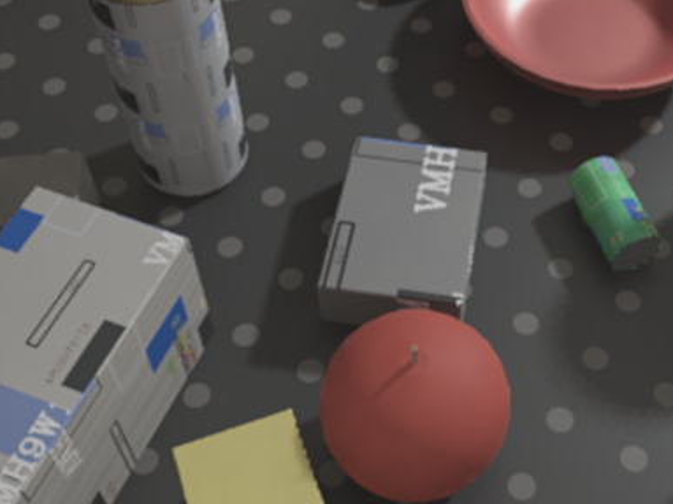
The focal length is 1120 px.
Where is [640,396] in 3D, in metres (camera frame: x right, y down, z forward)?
(0.133, 0.063, 0.482)

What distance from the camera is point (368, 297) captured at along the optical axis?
49.0 cm

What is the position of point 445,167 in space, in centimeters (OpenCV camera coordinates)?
(5.1, -4.0, 52.4)

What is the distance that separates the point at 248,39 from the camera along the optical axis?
0.62 metres

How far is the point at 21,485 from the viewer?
39.9 centimetres

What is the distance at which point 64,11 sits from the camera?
64.0 centimetres

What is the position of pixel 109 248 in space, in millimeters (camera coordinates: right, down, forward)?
(-88, -2, 453)

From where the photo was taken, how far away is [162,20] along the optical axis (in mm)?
460

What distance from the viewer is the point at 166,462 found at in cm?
48.0

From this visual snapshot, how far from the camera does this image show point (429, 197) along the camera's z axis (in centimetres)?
51.5

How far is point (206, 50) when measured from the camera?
48.6cm

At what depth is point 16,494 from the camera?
39.7cm
